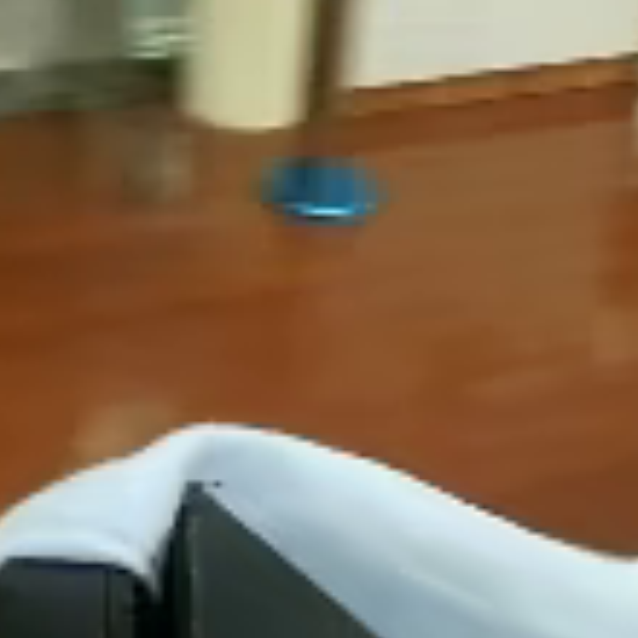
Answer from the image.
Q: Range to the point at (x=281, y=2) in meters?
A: 1.84
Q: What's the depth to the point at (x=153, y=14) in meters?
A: 1.97
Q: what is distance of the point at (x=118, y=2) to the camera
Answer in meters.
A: 1.94
